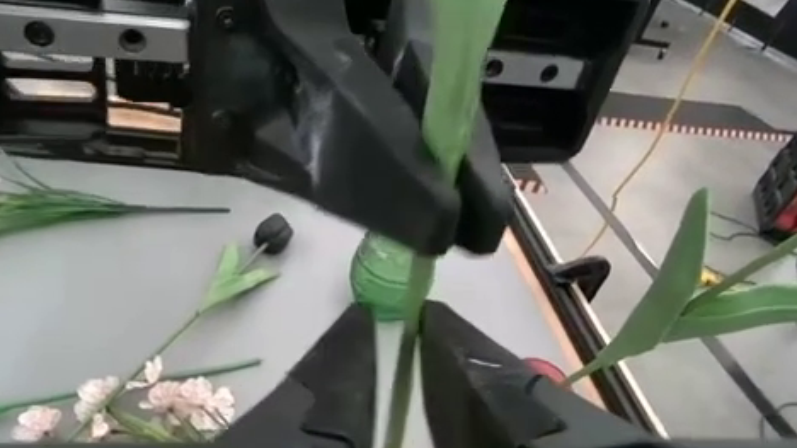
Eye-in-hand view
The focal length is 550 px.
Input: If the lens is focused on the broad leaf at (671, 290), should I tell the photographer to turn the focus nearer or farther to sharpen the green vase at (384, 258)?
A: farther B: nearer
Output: A
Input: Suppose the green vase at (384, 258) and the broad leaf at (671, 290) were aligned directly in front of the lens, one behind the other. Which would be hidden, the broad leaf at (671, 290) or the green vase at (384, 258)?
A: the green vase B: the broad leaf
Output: A
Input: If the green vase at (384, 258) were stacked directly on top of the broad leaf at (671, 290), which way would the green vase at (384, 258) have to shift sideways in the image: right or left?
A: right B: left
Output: A
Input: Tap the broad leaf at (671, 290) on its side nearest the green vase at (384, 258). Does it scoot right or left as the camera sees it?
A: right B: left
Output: A
